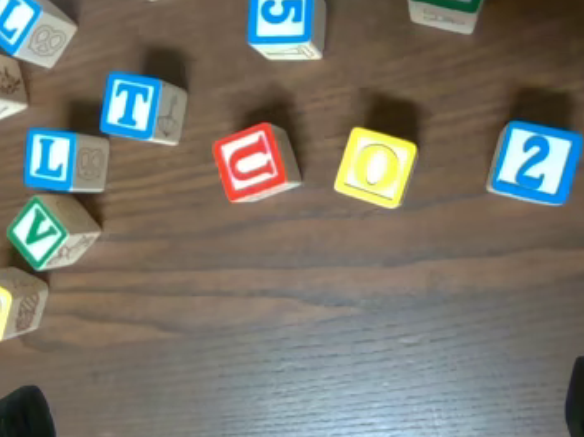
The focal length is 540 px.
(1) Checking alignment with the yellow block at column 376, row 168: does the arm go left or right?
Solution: Right.
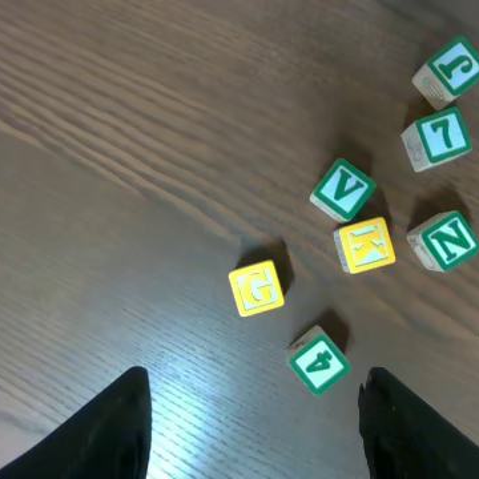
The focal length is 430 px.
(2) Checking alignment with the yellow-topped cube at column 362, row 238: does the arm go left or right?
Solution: Right.
